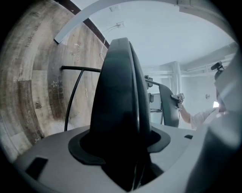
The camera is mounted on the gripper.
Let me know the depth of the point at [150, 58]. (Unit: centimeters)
It's roughly 142.0cm from the lens.
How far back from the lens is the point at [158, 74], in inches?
I'd estimate 73.9in.
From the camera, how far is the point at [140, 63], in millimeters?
About 1750mm from the camera.
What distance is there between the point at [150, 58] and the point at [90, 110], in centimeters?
It comes to 195.5cm.
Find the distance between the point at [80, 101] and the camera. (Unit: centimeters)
The depth is 41.1cm.
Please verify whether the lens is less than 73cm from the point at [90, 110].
yes
